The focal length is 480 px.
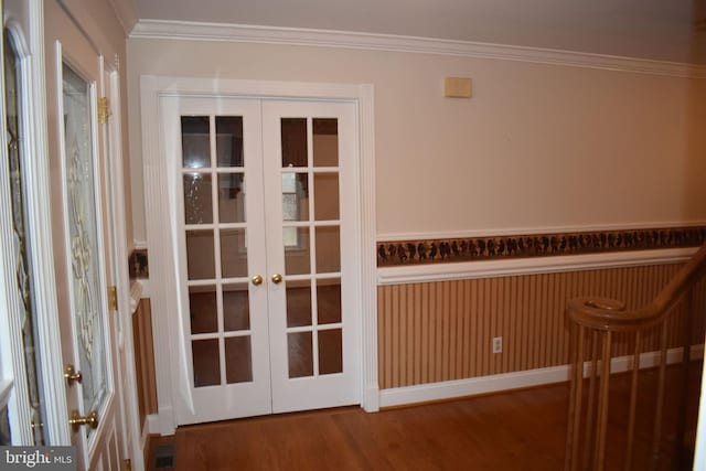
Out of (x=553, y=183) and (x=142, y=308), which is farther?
(x=553, y=183)

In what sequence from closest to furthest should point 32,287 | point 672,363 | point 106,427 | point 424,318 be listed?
point 32,287
point 106,427
point 424,318
point 672,363

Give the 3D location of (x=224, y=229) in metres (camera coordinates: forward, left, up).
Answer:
(2.96, 0.79, 0.03)

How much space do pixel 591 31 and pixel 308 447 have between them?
306 cm

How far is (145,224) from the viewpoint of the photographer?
110 inches

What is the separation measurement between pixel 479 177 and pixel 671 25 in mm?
1430

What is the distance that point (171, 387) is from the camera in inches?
116

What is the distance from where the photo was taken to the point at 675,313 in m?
4.05

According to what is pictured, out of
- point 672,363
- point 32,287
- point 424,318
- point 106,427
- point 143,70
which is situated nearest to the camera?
point 32,287

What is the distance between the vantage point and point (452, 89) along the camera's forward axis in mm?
3186

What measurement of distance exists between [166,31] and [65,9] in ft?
4.47

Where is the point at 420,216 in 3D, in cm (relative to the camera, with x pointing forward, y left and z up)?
(323, -46, 13)

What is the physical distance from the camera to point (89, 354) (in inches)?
66.3

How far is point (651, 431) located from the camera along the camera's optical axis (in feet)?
9.59

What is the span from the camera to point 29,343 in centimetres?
114

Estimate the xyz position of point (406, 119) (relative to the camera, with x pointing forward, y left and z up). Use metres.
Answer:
(3.14, -0.35, 0.76)

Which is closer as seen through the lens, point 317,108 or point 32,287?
point 32,287

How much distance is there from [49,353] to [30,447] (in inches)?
8.7

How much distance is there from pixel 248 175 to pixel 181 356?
119cm

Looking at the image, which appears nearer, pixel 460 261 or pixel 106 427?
pixel 106 427

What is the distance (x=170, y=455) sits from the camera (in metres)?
2.64

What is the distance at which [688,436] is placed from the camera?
88.4 inches

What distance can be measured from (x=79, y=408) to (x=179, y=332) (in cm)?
154
